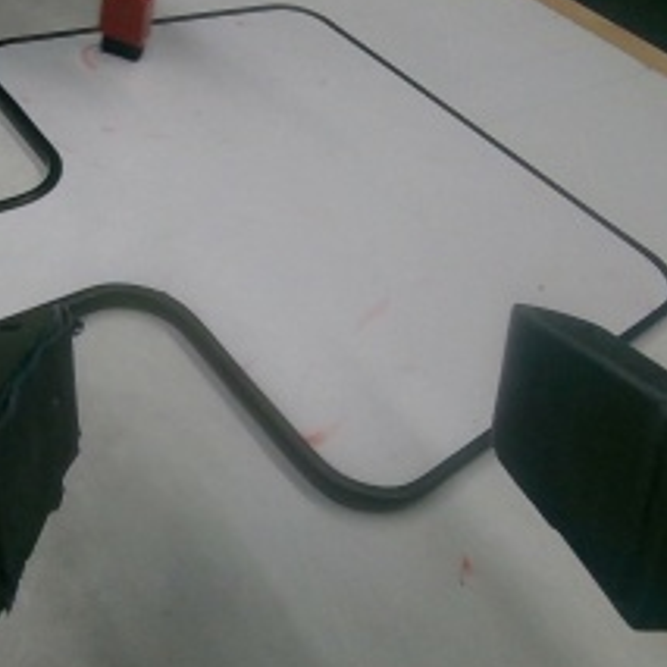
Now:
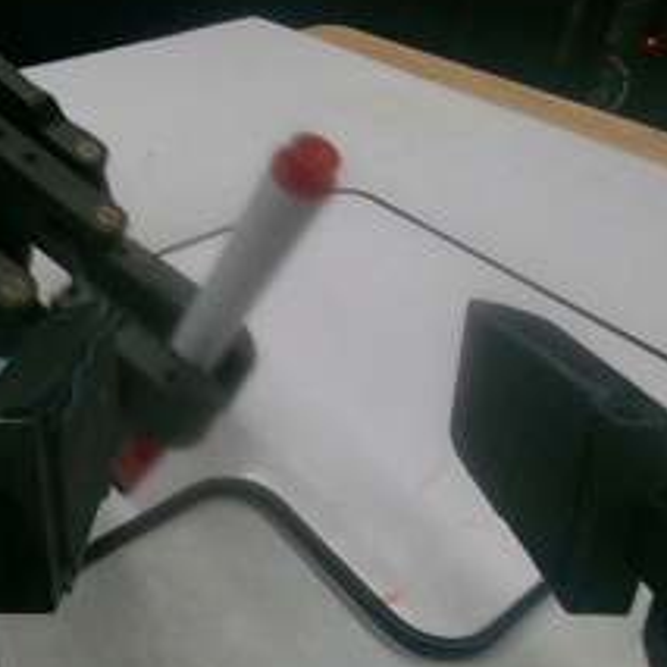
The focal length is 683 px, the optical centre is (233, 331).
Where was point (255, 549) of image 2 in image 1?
[158, 370]
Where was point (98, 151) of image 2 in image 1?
out of view
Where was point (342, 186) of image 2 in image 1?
[299, 5]
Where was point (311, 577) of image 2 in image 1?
[222, 408]
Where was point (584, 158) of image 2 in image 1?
[551, 29]
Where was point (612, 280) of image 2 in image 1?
[570, 151]
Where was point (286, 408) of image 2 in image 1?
[210, 221]
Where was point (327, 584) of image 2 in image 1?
[240, 416]
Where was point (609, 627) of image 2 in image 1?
hidden
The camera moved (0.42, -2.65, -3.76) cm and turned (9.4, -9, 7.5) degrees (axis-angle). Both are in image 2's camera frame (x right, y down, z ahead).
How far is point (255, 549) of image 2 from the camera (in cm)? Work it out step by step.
Match in image 1: (158, 370)
Lens distortion: small
With the camera's turn undone = (158, 370) rotated by (-9.4, 9, -7.5) degrees = (278, 487)
Disparity in y = 487 - 549 = -62 px
Pixels from centre = 487 - 331 = 156 px
Depth = (focal length · move down - pixels from centre · move ahead) / disparity = (683 · (-2.65) - 156 · (-3.76)) / (-62) = (-1809.95 - (-586.56)) / (-62) = -1223.39 / (-62) = 19.7 cm
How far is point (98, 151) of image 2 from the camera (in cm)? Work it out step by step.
Match in image 1: out of view, so can't triangulate
Estimated depth ≈ 17.7 cm
